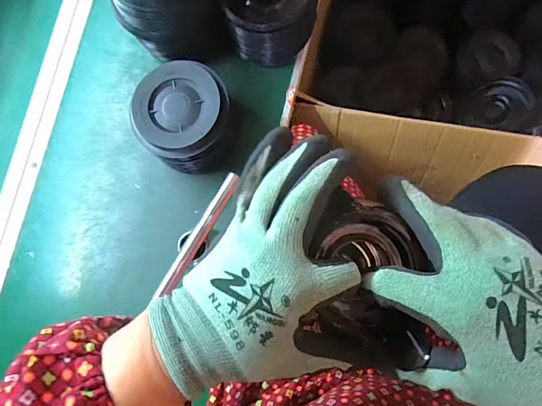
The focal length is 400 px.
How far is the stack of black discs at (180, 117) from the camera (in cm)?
51.7
